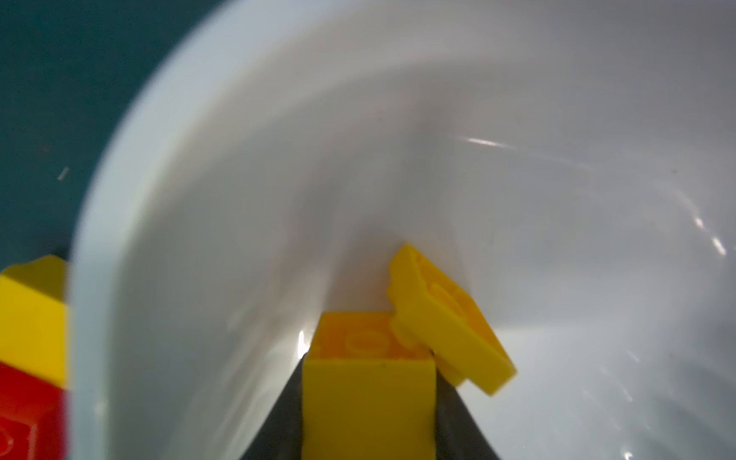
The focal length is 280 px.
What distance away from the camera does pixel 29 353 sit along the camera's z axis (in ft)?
0.32

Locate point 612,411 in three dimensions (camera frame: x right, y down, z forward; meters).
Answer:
(0.090, 0.062, 0.114)

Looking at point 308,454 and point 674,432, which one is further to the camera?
point 674,432

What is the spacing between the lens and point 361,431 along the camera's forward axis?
7.1 cm

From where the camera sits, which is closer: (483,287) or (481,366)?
(481,366)

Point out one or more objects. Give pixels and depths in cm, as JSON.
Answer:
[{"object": "flat yellow lego", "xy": [449, 316], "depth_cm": 6.7}]

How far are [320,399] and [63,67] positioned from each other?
12.1cm

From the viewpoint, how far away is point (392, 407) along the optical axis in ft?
0.23

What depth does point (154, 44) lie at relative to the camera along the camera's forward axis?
8.1 centimetres

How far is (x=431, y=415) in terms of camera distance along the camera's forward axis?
0.234 ft

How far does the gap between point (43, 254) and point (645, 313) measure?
214 millimetres

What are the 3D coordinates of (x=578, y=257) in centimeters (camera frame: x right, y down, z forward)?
(6.8, 0.8, 9.6)

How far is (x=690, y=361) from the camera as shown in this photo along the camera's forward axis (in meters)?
0.10

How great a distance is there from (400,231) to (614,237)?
0.222 feet

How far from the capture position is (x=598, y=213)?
9.0 cm

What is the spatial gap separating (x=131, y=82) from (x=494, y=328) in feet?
0.47

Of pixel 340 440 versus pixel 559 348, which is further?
pixel 559 348

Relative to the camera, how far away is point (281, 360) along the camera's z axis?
0.359 ft
